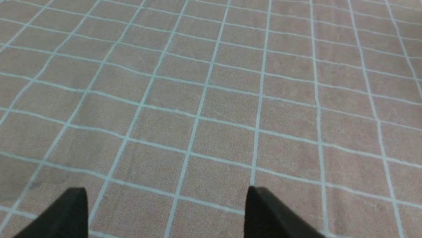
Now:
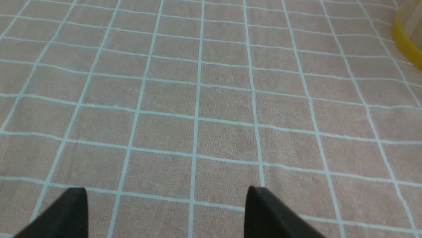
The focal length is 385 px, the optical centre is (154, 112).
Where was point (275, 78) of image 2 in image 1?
[341, 97]
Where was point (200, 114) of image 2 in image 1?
[260, 127]
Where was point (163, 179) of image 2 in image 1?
[221, 188]
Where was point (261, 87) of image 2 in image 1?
[326, 104]
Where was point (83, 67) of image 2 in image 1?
[146, 69]
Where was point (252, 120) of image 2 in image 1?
[315, 138]
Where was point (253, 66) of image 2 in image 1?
[319, 82]
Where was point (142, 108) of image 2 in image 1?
[202, 114]
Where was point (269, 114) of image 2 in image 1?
[334, 133]
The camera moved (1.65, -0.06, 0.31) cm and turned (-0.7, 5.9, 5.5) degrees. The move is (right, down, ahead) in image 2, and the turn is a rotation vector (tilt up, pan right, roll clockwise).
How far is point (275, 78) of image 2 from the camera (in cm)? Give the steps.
In image 1: (341, 97)
Lens distortion: small
Without the rotation = (341, 97) rotated by (0.7, -5.9, -5.5) degrees = (292, 78)
Disparity in x = 292 − 275 = 17 px
Pixels from centre = 292 − 154 = 138 px
Depth = (focal length × move right − pixels from centre × move ahead) ÷ disparity = (385 × 1.65 − 138 × 0.31) ÷ 17 = (635.25 − 42.78) ÷ 17 = 592.47 ÷ 17 = 34.9 cm
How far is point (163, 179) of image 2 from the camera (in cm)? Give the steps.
In image 1: (221, 188)
Lens distortion: small
Without the rotation = (221, 188) rotated by (0.7, -5.9, -5.5) degrees = (187, 177)
Disparity in x = 187 − 163 = 24 px
Pixels from centre = 187 − 154 = 33 px
Depth = (focal length × move right − pixels from centre × move ahead) ÷ disparity = (385 × 1.65 − 33 × 0.31) ÷ 24 = (635.25 − 10.23) ÷ 24 = 625.02 ÷ 24 = 26.0 cm
